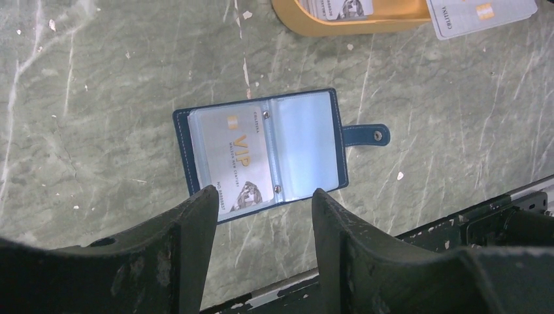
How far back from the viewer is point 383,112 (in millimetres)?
317

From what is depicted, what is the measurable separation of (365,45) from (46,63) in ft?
0.927

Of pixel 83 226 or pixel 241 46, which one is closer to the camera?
pixel 83 226

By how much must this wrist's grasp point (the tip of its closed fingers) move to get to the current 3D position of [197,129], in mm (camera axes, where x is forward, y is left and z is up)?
(79, 57, 41)

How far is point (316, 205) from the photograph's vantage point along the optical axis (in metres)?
0.130

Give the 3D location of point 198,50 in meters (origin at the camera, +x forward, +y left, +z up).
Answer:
(0.234, 0.065, 0.090)

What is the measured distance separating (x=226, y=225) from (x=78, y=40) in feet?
0.605

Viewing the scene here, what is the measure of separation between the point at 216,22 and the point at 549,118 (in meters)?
0.543

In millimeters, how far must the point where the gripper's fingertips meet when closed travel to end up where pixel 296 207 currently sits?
141

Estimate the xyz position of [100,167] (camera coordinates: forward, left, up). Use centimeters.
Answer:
(21.4, 13.4, -0.7)

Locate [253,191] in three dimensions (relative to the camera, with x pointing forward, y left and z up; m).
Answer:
(0.252, 0.020, -0.029)

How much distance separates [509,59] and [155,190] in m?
0.495

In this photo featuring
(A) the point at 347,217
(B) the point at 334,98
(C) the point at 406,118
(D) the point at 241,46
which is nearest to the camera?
(A) the point at 347,217

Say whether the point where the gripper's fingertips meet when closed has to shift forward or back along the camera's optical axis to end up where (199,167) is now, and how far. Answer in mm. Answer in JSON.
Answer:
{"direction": "forward", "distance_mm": 83}

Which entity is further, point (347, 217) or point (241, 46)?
point (241, 46)

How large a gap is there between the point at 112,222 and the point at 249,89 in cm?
15.8

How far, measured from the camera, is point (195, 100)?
0.777 ft

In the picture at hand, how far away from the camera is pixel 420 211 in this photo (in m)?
0.354

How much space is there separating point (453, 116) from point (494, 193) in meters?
0.150

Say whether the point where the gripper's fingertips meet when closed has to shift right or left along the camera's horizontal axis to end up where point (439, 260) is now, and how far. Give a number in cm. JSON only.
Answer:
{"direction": "right", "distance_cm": 3.0}

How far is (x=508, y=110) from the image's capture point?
1.343 ft

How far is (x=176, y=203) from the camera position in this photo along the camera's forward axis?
9.38 inches

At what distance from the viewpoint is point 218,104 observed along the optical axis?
244 millimetres

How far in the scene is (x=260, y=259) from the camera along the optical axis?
10.78 inches

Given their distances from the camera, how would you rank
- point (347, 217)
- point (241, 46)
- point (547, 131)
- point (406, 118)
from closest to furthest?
point (347, 217), point (241, 46), point (406, 118), point (547, 131)

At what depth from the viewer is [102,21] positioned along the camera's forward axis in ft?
0.676

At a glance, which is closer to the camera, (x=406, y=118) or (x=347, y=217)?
(x=347, y=217)
